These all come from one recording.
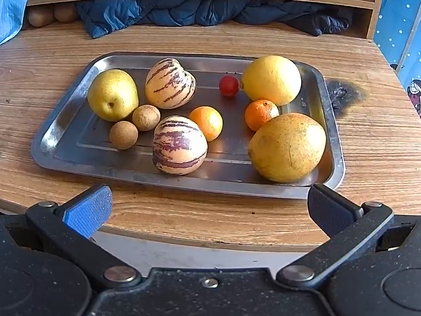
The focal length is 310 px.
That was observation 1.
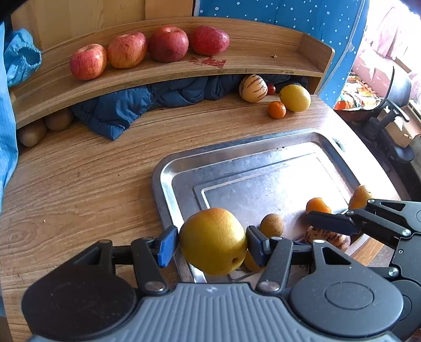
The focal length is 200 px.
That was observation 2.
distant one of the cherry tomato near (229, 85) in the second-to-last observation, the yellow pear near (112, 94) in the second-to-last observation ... the cherry tomato
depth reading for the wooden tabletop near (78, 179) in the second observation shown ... 21.5 centimetres
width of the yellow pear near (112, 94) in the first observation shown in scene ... 5.1 centimetres
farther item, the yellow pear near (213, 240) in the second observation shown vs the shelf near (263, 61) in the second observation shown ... the shelf
